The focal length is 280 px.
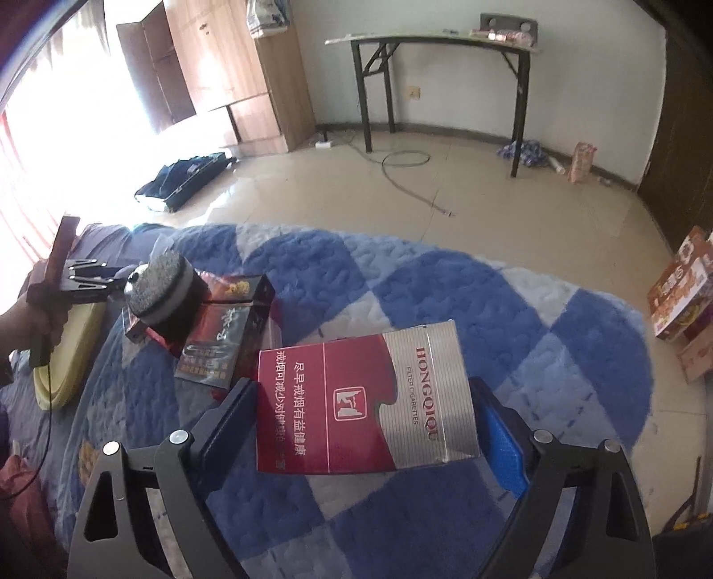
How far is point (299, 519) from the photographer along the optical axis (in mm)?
169

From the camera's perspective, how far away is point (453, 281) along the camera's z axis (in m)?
0.26

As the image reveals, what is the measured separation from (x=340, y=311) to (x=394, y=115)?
2039mm

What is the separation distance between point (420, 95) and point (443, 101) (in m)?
0.16

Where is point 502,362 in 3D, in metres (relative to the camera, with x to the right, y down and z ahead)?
(0.117, 0.047, 0.203)

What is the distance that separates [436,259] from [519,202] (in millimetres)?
1307

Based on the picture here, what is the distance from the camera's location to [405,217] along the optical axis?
121.1cm

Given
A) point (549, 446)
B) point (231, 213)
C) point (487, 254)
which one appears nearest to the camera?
point (549, 446)

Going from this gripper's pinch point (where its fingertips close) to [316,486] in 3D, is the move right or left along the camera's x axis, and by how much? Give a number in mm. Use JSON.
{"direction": "left", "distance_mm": 33}

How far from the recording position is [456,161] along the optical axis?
1474mm

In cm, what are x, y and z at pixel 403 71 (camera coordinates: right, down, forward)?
(30.3, -158.5, 140.9)

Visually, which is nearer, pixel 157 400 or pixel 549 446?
pixel 549 446

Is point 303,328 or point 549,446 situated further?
point 303,328

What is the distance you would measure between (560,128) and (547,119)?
12.0 centimetres

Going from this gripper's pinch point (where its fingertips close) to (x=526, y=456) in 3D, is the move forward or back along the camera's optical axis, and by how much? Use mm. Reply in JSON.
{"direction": "back", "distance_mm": 67}

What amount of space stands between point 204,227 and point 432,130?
191.7 cm

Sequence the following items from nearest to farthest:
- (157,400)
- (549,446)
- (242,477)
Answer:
(549,446)
(242,477)
(157,400)

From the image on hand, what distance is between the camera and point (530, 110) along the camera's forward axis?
50.80 inches

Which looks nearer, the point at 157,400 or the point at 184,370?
the point at 184,370

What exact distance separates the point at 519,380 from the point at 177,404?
0.33 metres

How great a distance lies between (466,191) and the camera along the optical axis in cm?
129.5

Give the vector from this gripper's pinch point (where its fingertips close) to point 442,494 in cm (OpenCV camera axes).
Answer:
(5.8, 9.8, 3.0)

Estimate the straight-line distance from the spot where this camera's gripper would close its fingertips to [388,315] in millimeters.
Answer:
128

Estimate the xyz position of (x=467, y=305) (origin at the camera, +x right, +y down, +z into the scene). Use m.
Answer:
(0.098, 0.001, 0.241)

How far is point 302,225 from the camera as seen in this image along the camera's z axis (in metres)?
1.25

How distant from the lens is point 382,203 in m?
1.28

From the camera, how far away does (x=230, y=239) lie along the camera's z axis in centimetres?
35.5
